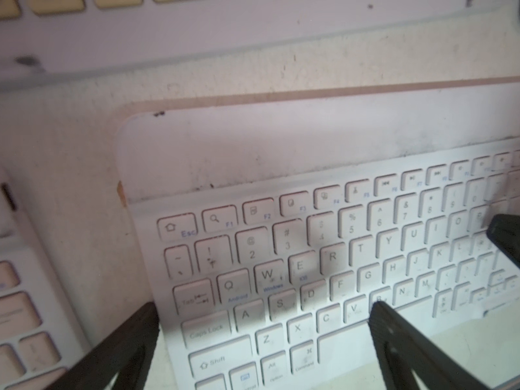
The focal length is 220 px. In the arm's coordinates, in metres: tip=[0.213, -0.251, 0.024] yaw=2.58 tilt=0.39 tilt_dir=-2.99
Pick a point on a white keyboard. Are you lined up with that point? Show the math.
White keyboard: pixel (18, 342)
Going straight down, the gripper lands at: (258, 303)
Error right in the image ≈ -0.092 m
Error up in the image ≈ 0.001 m
Image right, in the arm's axes = (cos(yaw), sin(yaw)) = (cos(2.58), sin(2.58)) = (-0.846, 0.533)
Image up, in the arm's axes = (-sin(yaw), cos(yaw)) = (-0.533, -0.846)
Move = error right × image right + error up × image up = -0.092 × (-0.846, 0.533) + 0.001 × (-0.533, -0.846) = (0.077, -0.050) m
Goal = tip + move = (0.213, -0.251) + (0.077, -0.050) = (0.290, -0.301) m
Distance to move = √(0.077² + (-0.050)²) = 0.092 m
Lined up (within 0.02 m)? 0.092 ≥ 0.02, so no
